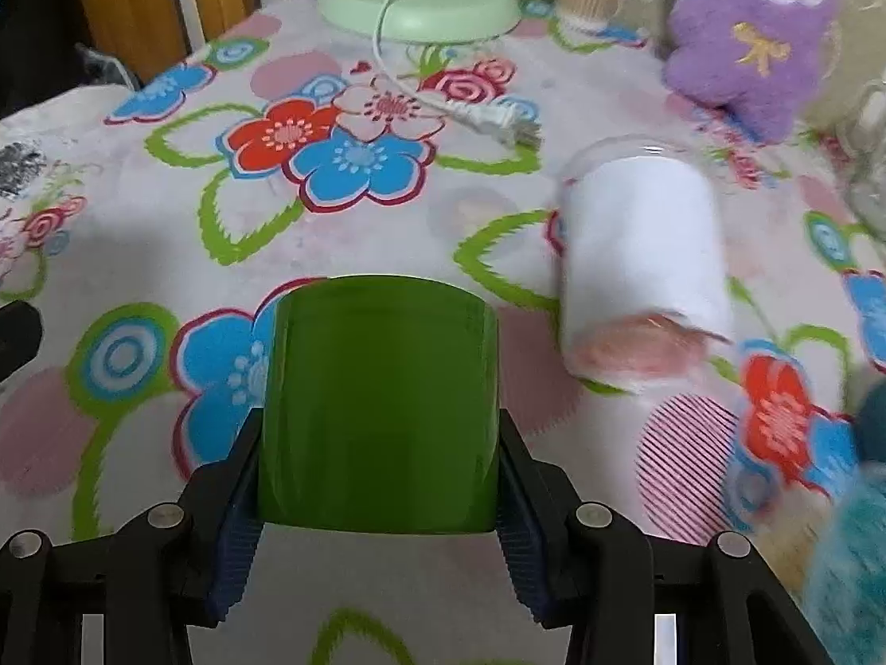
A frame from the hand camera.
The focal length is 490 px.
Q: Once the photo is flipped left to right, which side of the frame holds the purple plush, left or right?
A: Left.
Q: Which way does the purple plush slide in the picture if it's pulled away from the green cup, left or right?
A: Right.
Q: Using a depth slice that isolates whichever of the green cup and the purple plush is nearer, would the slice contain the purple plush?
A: No.
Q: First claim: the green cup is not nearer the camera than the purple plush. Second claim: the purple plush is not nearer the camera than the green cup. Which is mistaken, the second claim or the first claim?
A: The first claim.
